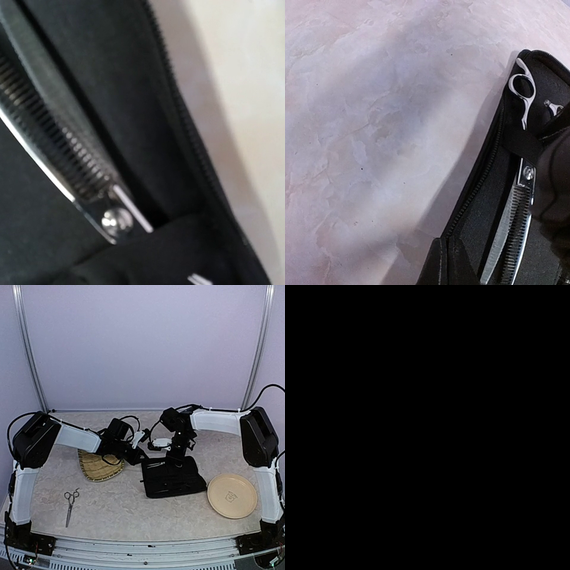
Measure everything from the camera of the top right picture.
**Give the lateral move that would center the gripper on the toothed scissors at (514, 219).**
right 0.040m

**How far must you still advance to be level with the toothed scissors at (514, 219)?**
about 0.020m

